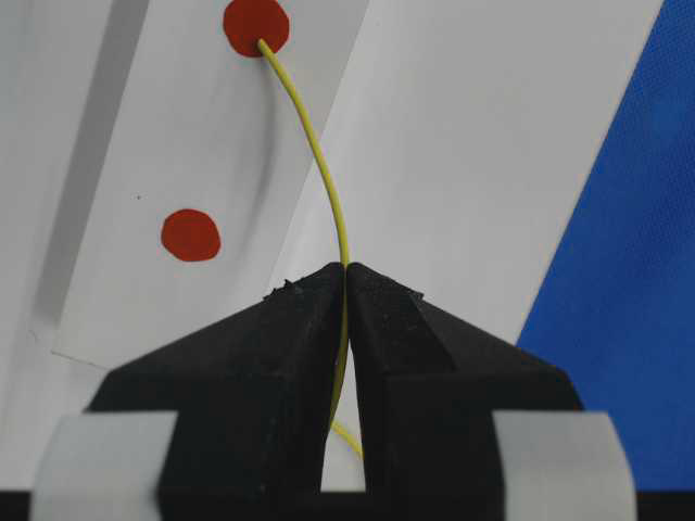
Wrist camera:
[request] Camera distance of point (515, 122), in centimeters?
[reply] 21.9 centimeters
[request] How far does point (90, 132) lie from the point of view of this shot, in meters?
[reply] 0.205 meters
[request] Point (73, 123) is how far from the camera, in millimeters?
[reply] 204 millimeters
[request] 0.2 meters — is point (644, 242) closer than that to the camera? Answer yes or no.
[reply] No
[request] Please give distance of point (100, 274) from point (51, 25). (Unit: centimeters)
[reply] 7.3 centimeters
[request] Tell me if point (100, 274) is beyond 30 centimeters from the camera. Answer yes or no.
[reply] No
